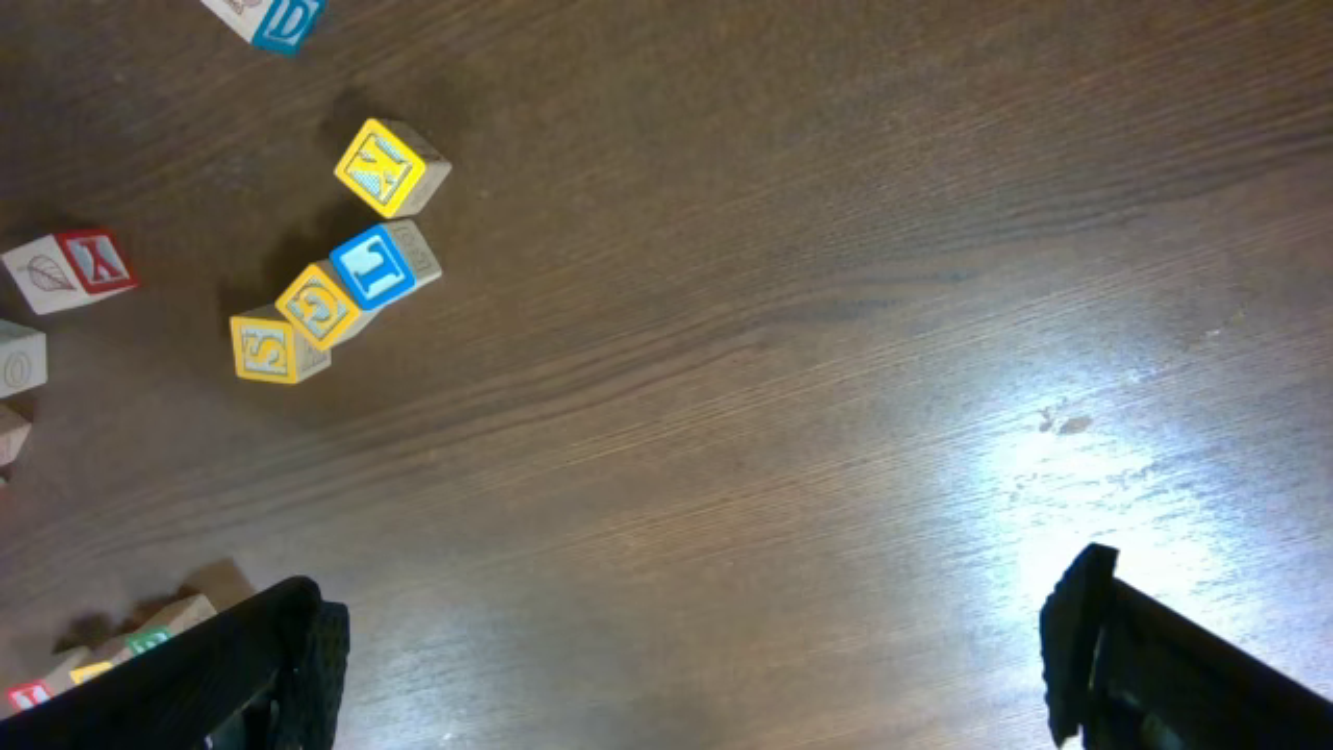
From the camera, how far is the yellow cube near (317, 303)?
Roughly 0.307m
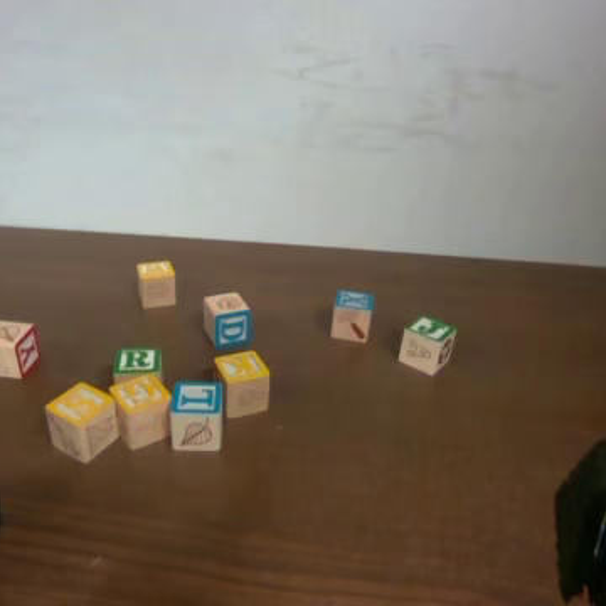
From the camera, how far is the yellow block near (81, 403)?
Roughly 0.332m
